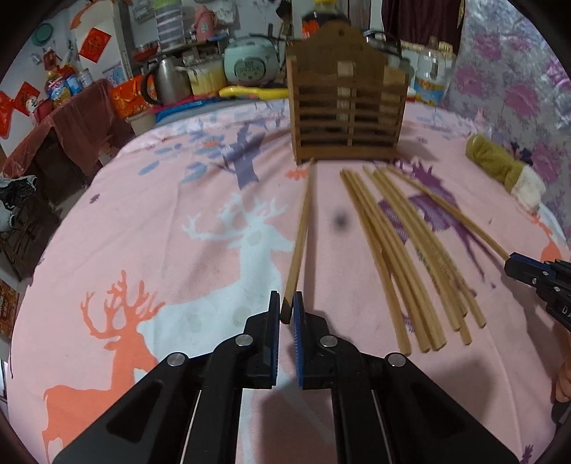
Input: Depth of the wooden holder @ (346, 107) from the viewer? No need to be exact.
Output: 22 centimetres.
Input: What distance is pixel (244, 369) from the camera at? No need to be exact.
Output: 7 centimetres.
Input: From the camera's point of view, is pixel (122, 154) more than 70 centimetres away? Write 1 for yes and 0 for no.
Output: 0
